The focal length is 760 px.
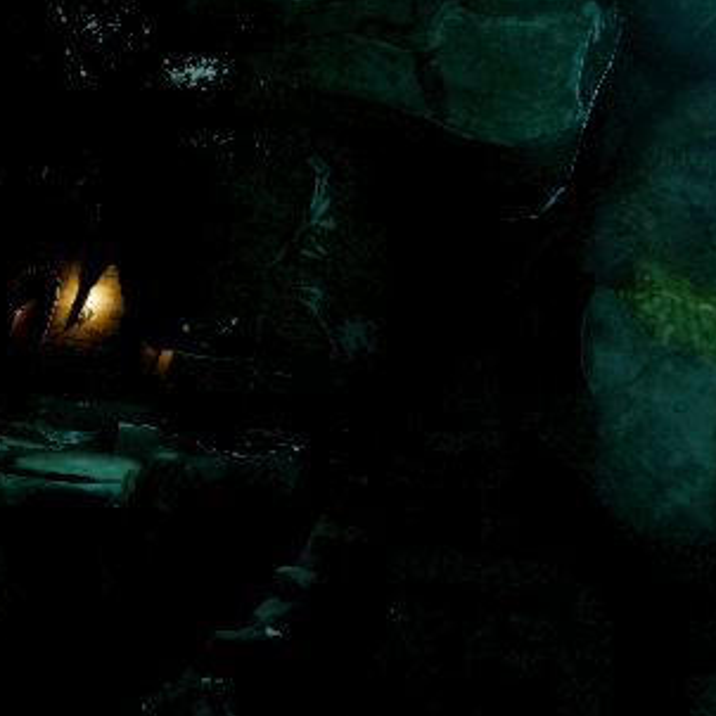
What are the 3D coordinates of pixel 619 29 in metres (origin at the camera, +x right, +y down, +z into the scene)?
(2.53, -3.17, 6.64)

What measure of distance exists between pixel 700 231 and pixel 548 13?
8.20 ft

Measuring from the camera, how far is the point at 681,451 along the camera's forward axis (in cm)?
533

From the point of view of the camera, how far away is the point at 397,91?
6038 mm

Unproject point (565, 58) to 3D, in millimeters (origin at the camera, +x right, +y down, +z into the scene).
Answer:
(1817, -2630, 6149)

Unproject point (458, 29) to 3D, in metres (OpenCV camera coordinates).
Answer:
(0.84, -2.77, 5.99)

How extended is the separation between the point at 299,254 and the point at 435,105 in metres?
1.76

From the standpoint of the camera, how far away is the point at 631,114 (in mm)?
7250

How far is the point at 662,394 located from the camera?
17.8 ft

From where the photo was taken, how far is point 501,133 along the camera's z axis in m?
6.24

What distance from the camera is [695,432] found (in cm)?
530

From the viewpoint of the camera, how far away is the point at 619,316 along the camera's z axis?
18.6 ft

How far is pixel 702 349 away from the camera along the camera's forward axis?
17.6 ft

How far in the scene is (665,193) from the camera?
665 cm
